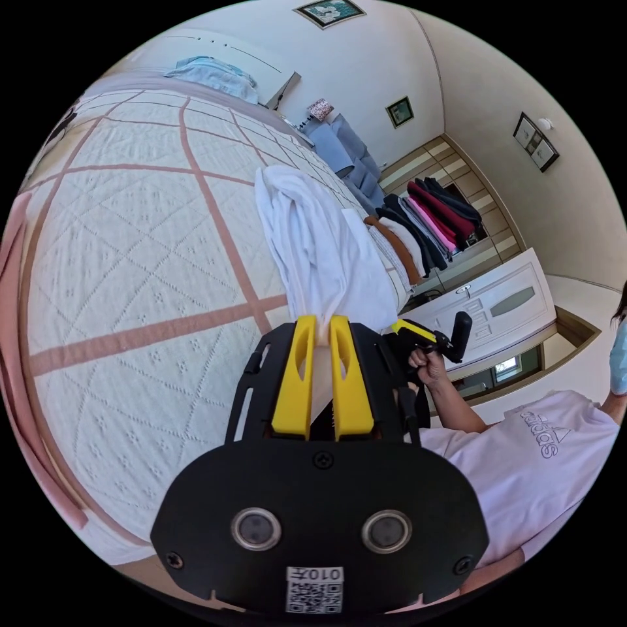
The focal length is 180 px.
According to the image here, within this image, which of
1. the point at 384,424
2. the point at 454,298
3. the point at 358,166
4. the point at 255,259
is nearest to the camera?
the point at 384,424

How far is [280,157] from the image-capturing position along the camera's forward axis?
1.394ft

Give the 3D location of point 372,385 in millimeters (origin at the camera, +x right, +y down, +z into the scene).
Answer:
(26, 29, 76)

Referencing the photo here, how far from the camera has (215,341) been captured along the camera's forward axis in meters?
0.127

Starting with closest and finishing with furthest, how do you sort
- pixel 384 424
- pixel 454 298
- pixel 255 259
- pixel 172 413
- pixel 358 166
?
pixel 384 424, pixel 172 413, pixel 255 259, pixel 454 298, pixel 358 166

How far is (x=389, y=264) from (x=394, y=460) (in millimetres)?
806

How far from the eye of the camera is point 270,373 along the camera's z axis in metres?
0.081

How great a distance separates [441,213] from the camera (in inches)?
22.19

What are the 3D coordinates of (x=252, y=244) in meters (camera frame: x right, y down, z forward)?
(-0.072, -0.086, 0.194)

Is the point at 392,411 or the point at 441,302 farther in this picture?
the point at 441,302

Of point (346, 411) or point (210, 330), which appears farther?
point (210, 330)

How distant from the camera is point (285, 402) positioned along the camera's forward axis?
7.0cm

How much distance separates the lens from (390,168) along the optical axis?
314.9 centimetres

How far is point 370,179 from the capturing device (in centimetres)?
277.8

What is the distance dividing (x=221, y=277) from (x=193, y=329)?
0.056 metres

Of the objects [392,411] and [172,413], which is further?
[172,413]

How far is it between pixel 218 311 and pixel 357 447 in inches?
5.36

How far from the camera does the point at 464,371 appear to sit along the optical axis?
1.949 metres

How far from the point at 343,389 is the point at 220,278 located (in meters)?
0.138

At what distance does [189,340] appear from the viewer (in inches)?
4.42

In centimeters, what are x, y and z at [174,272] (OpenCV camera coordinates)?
(-11.2, -3.7, 11.7)

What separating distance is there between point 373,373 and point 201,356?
0.115 meters

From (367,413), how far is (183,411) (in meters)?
0.114
